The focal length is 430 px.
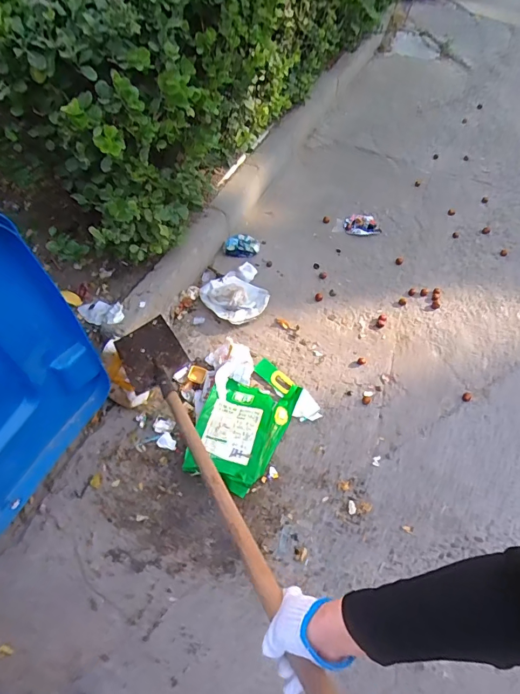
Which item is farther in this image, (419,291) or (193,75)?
(419,291)

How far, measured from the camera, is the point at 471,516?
4.467ft

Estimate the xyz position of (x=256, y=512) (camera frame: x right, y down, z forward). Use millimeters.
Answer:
(-11, 523, 1342)

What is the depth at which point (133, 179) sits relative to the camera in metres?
1.345

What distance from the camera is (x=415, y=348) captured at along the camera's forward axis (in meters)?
1.767

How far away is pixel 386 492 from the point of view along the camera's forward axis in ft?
4.575

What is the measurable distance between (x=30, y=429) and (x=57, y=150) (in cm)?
79.7

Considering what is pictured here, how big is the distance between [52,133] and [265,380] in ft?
3.406

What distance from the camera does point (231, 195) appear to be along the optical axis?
6.783 feet

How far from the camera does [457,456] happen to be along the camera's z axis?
1488mm

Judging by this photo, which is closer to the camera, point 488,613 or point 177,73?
point 488,613

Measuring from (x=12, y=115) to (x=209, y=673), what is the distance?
1.571 metres

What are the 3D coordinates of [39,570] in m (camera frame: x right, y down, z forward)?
(-0.628, 0.635, 1.212)

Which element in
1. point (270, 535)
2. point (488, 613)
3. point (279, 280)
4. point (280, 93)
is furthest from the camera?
point (280, 93)

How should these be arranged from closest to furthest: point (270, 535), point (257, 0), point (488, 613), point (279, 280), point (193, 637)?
point (488, 613), point (193, 637), point (270, 535), point (257, 0), point (279, 280)

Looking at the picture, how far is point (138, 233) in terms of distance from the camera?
1471 mm

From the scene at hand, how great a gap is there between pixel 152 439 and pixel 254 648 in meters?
0.689

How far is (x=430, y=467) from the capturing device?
1452 millimetres

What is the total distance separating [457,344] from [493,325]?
237 mm

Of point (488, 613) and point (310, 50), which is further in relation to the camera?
point (310, 50)

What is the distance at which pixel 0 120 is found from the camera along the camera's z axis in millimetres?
1162

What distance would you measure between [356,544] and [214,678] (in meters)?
0.523

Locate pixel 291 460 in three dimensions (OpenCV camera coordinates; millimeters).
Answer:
(108, 388, 1453)
